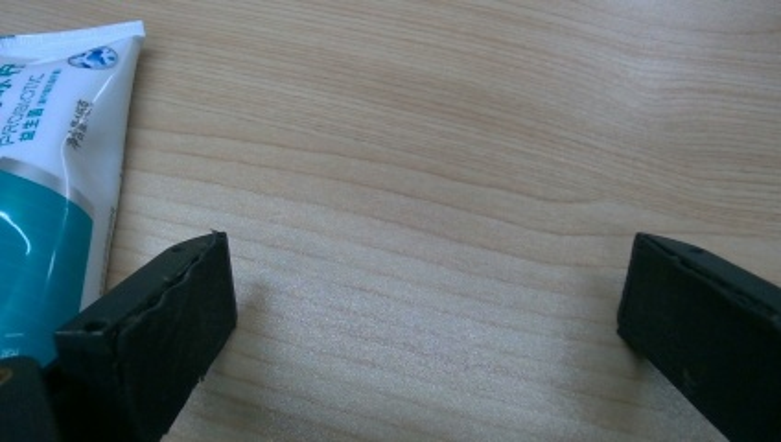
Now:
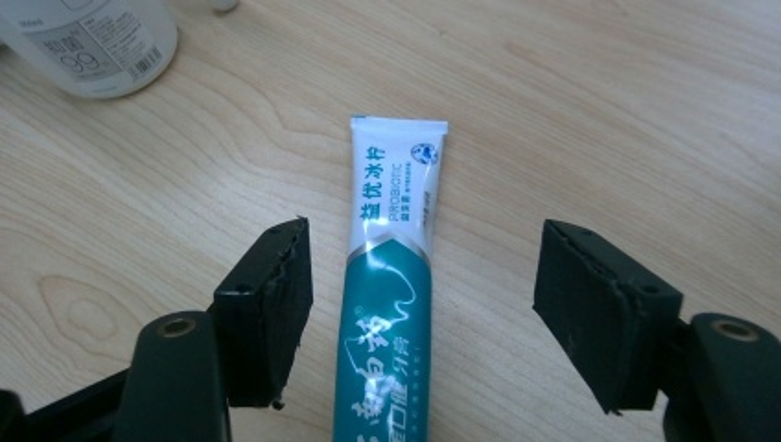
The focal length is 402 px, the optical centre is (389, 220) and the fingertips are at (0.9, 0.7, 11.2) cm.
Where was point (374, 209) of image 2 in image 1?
out of view
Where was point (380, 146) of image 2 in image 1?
[21, 61]
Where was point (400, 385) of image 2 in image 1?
out of view
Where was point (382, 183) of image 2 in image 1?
[4, 101]
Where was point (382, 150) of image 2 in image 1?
[22, 64]
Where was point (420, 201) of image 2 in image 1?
[66, 113]
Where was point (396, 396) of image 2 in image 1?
out of view
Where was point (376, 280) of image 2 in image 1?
out of view
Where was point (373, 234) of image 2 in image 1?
out of view
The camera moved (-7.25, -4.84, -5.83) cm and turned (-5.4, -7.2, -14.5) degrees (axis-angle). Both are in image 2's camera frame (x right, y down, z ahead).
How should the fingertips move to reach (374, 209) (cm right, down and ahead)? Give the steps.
In image 1: out of view, so can't triangulate
Depth by eye ≈ 16.3 cm
Right of the camera = (x − centre x) × depth ÷ focal length = (374 − 389) × 16.3 ÷ 402 = -0.6 cm
Down from the camera = (y − centre y) × depth ÷ focal length = (209 − 220) × 16.3 ÷ 402 = -0.4 cm
From the fingertips = (right, down, depth) − fingertips = (-0.6, -0.4, 16.3) − (0.9, 0.7, 11.2) = (-1.5, -1.1, 5.1) cm
If I closed now, would that point be between the fingertips? no
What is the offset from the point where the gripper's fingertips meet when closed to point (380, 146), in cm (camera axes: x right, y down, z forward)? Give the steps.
In image 1: (21, 61)
Lens distortion: small
Corrected for the turn = (21, 61) rotated by (5.4, 7.2, 14.5) degrees = (141, -46)
Parallax in x = 141 − 380 = -239 px
Pixels from centre = 141 − 389 = -248 px
Depth = (focal length × move right − pixels from centre × move ahead) ÷ parallax = (402 × (-7.25) − (-248) × (-5.83)) ÷ (-239) = (-2914.5 − 1445.84) ÷ (-239) = -4360.34 ÷ (-239) = 18.2 cm
Right of the camera = (x − centre x) × depth ÷ focal length = (380 − 389) × 18.2 ÷ 402 = -0.4 cm
Down from the camera = (y − centre y) × depth ÷ focal length = (146 − 220) × 18.2 ÷ 402 = -3.4 cm
From the fingertips = (right, down, depth) − fingertips = (-0.4, -3.4, 18.2) − (0.9, 0.7, 11.2) = (-1.3, -4.1, 7.0) cm
If I closed now, would that point be between the fingertips? no
